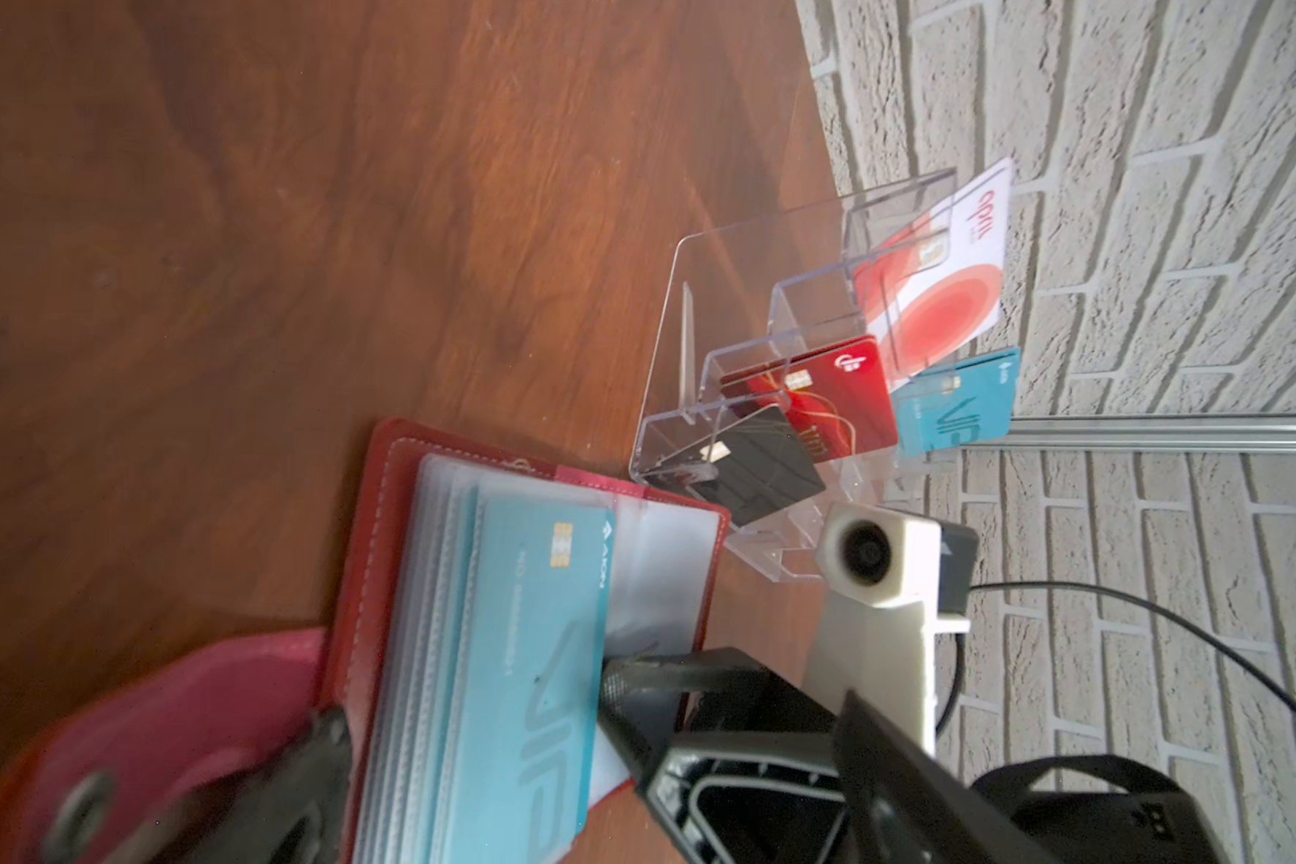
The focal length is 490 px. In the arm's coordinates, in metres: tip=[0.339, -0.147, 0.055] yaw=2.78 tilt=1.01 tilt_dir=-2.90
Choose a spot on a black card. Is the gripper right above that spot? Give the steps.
Black card: pixel (766, 475)
Spot straight below the gripper: (498, 691)
Gap right in the picture ≈ 0.130 m
Gap up in the picture ≈ 0.043 m
Picture right, in the arm's axes = (cos(yaw), sin(yaw)) = (cos(2.78), sin(2.78)) = (-0.935, 0.354)
Picture up, in the arm's axes = (-sin(yaw), cos(yaw)) = (-0.354, -0.935)
Move = gap right * picture right + gap up * picture up = 0.130 * (-0.935, 0.354) + 0.043 * (-0.354, -0.935) = (-0.137, 0.006) m
Goal = tip + move = (0.339, -0.147) + (-0.137, 0.006) = (0.202, -0.141) m
Length of the move = sqrt((-0.137)^2 + 0.006^2) = 0.137 m
Lined up (within 0.02 m)? 0.137 >= 0.02, so no
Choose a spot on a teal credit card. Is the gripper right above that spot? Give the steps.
Teal credit card: pixel (956, 402)
Spot straight below the gripper: (498, 691)
Gap right in the picture ≈ 0.249 m
Gap up in the picture ≈ 0.077 m
Picture right, in the arm's axes = (cos(yaw), sin(yaw)) = (cos(2.78), sin(2.78)) = (-0.935, 0.354)
Picture up, in the arm's axes = (-sin(yaw), cos(yaw)) = (-0.354, -0.935)
Move = gap right * picture right + gap up * picture up = 0.249 * (-0.935, 0.354) + 0.077 * (-0.354, -0.935) = (-0.260, 0.016) m
Goal = tip + move = (0.339, -0.147) + (-0.260, 0.016) = (0.079, -0.131) m
Length of the move = sqrt((-0.260)^2 + 0.016^2) = 0.260 m
Lined up (within 0.02 m)? 0.260 >= 0.02, so no
